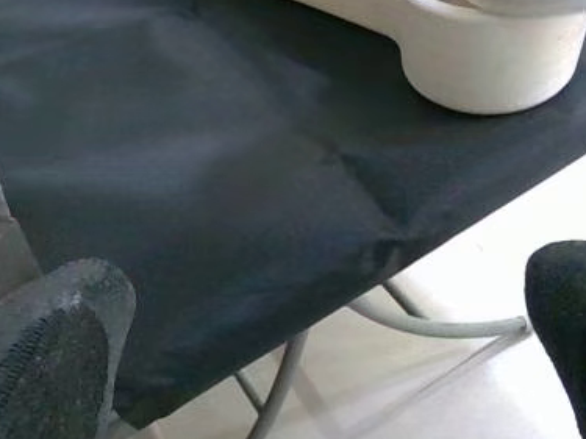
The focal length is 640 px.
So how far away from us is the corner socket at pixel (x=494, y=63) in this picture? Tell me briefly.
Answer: Around 16.9 centimetres.
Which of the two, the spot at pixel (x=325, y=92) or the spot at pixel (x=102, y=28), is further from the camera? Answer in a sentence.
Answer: I'd go with the spot at pixel (x=102, y=28).
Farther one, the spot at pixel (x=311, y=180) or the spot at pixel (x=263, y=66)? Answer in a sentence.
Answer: The spot at pixel (x=263, y=66) sits farther back.
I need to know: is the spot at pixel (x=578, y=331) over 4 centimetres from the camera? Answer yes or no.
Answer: Yes
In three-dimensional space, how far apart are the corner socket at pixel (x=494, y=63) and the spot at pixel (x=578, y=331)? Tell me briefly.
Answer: Close to 10.2 centimetres.
